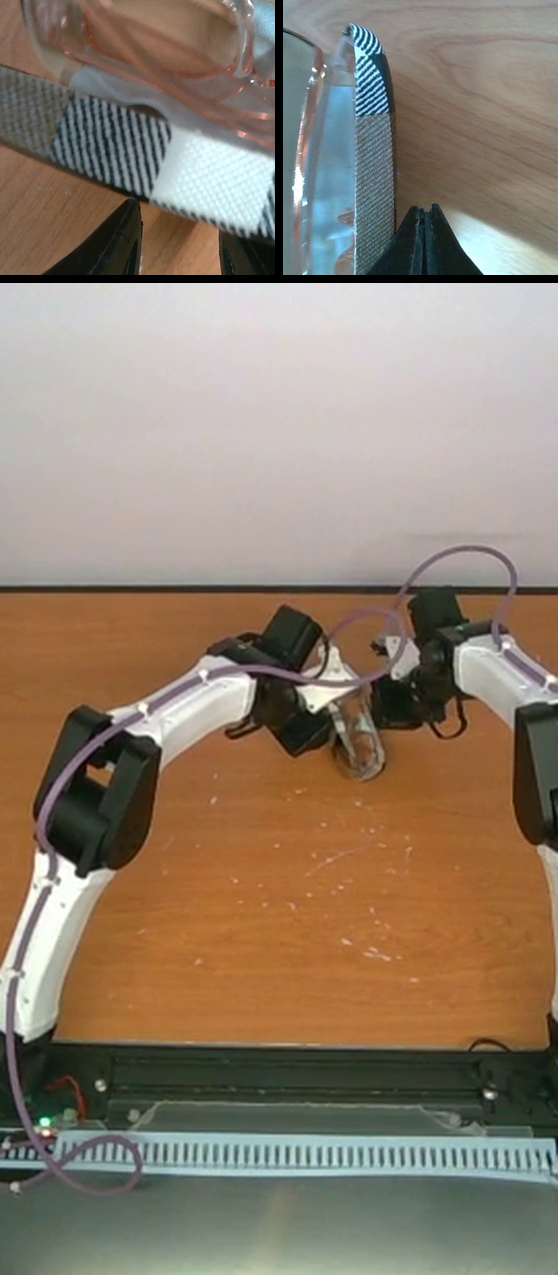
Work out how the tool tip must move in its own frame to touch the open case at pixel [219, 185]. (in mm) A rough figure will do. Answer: Right: 7 mm, up: 39 mm, back: 31 mm.
